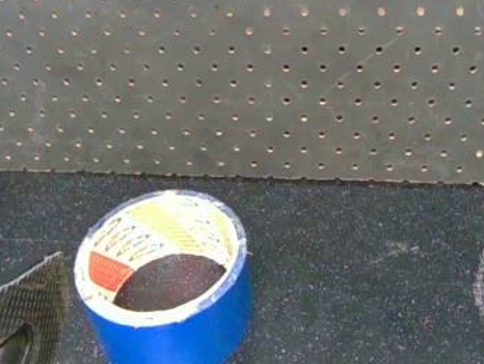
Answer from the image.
<question>Lining up with the tape roll at pixel (166, 277) — what's the left/right and up/down move for the gripper? Round it.</question>
<answer>left: 3 inches, down: 6 inches</answer>
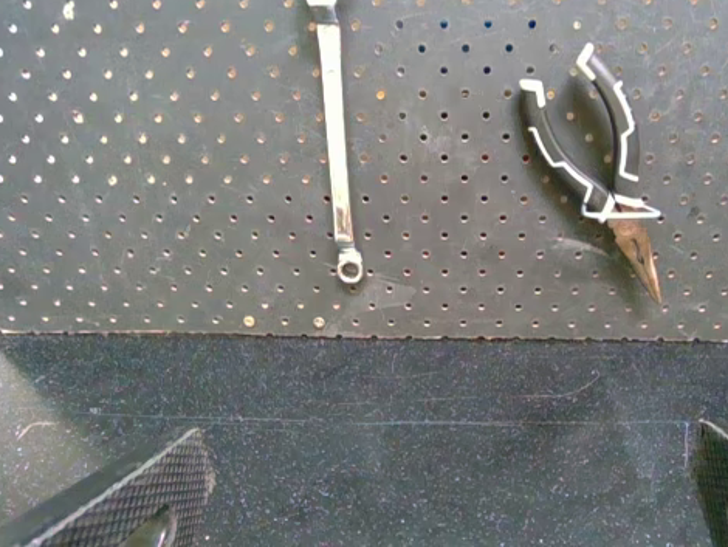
<question>Lining up with the silver wrench at pixel (335, 137) — what's the left/right and up/down move for the gripper? Round it.</question>
<answer>left: 3 inches, up: 0 inches</answer>
